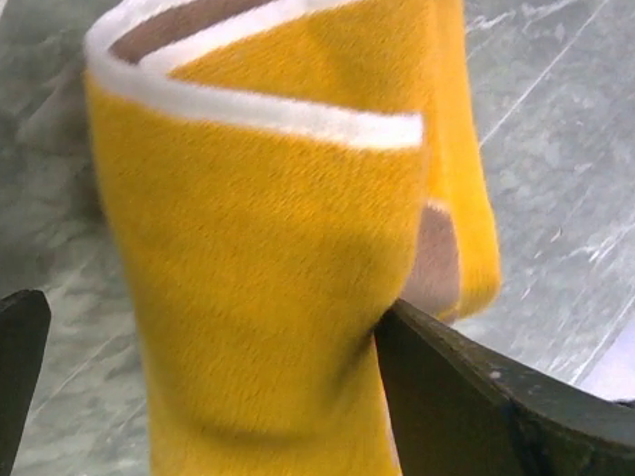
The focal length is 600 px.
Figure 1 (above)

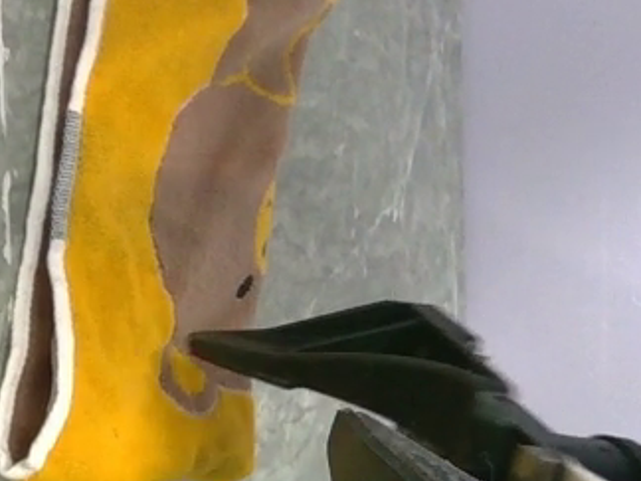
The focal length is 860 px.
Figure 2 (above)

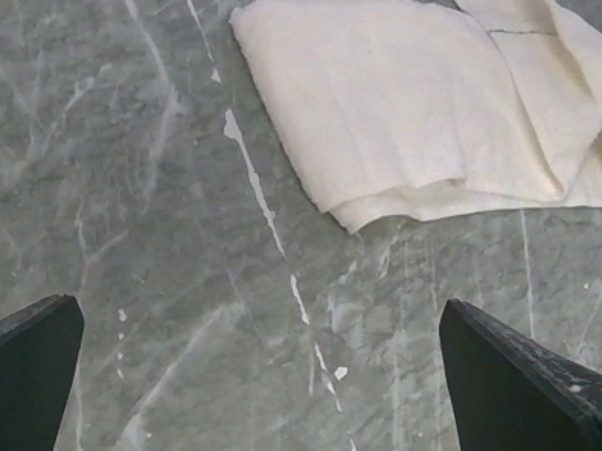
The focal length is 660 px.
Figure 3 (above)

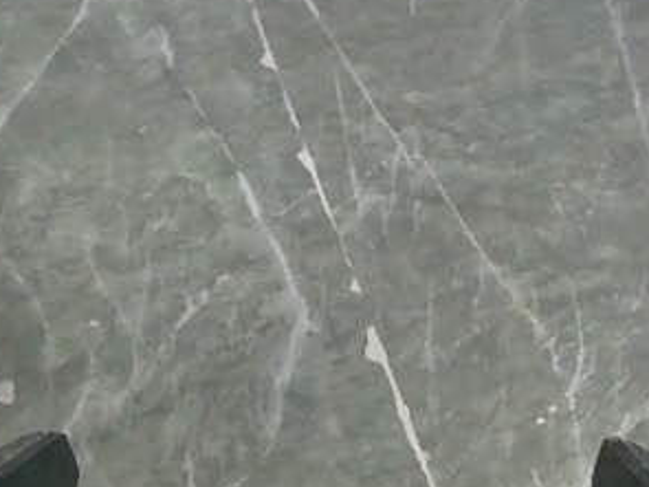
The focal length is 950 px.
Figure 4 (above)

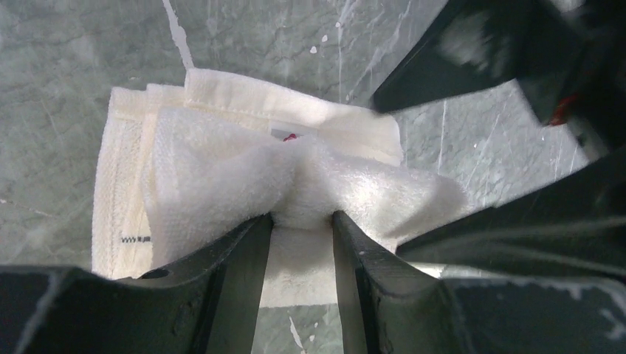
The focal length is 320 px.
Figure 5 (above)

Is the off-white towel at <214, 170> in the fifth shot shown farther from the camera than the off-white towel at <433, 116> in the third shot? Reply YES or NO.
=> NO
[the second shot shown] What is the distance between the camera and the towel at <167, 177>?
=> 32.9 cm
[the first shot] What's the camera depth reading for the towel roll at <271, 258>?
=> 12.1 cm
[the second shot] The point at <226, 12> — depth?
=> 35.7 cm
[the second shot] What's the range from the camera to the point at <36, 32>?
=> 29.1 cm
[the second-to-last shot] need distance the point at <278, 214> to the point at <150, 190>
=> 6.7 cm
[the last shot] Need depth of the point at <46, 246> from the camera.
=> 12.5 cm
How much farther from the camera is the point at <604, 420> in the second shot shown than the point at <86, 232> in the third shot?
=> 47.4 cm
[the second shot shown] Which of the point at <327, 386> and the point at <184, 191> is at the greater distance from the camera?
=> the point at <184, 191>
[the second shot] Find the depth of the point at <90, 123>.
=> 29.5 cm
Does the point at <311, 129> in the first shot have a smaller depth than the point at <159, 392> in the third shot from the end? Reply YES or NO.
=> YES
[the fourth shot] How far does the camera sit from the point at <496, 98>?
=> 59.4 cm
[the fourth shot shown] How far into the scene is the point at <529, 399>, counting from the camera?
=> 47.8 cm
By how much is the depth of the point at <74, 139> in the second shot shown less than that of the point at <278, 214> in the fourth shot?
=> 22.3 cm
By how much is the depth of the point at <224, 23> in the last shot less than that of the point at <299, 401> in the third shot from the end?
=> 21.5 cm
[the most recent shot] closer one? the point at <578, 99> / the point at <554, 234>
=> the point at <554, 234>
